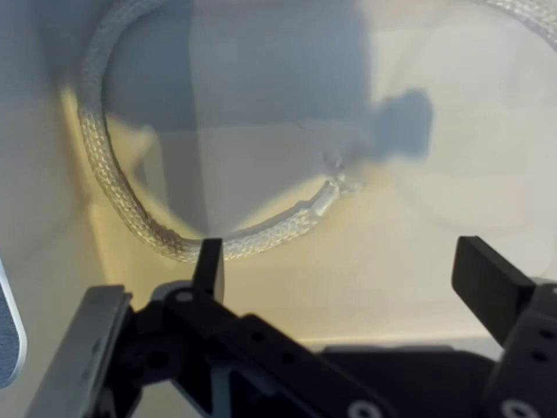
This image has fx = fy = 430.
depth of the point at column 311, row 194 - 0.283 m
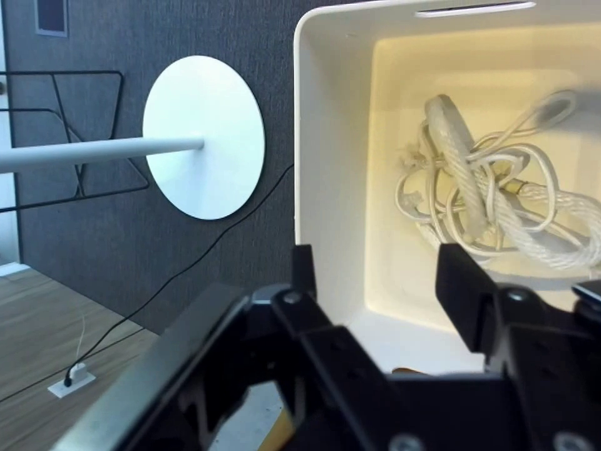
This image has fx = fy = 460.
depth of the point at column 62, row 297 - 2.397 m
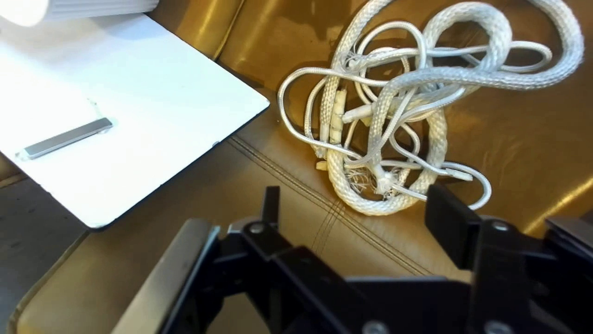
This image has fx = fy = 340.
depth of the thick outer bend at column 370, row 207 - 0.407 m
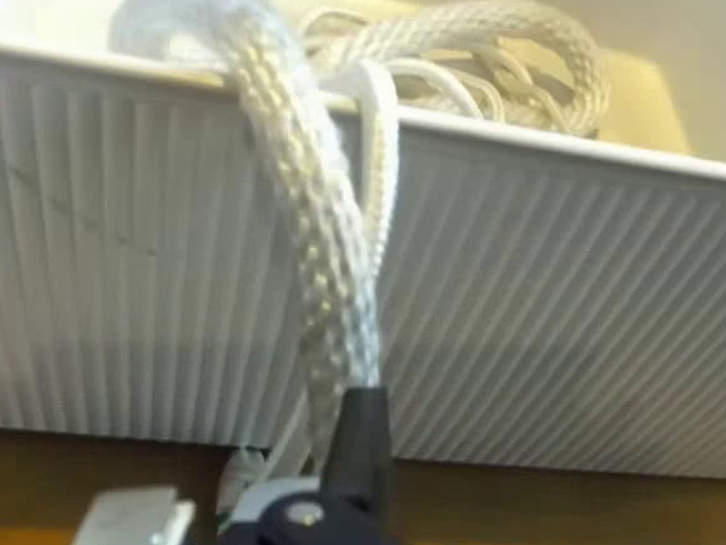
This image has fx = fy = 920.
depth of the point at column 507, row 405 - 0.288 m
